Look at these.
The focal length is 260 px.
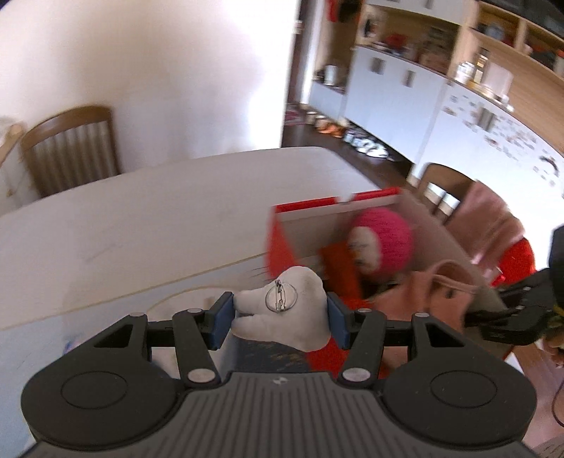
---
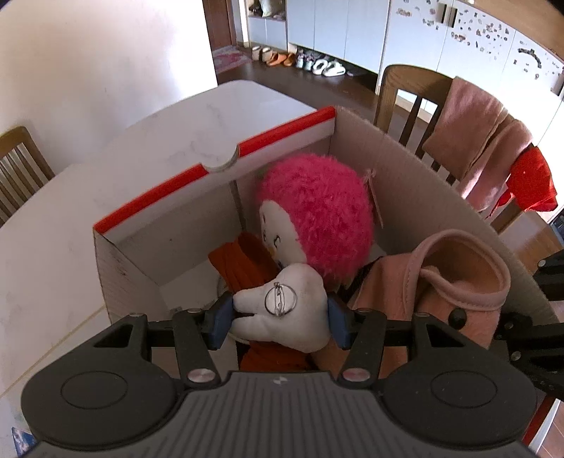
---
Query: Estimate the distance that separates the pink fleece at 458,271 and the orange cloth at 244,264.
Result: roughly 152 mm
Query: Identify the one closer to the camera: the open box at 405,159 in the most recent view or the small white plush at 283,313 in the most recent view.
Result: the small white plush
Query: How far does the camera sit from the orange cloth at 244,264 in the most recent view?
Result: roughly 178 mm
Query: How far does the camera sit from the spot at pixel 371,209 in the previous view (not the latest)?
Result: roughly 335 mm
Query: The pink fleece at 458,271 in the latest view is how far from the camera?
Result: roughly 152 mm
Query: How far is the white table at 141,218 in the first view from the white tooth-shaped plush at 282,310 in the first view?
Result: roughly 371 mm
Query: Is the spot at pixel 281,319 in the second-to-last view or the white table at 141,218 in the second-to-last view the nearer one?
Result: the spot at pixel 281,319 in the second-to-last view
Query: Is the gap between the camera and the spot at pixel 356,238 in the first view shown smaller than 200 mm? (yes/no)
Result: no
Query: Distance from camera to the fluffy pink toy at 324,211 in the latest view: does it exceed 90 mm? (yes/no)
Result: yes
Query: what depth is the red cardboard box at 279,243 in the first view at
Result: roughly 281 mm
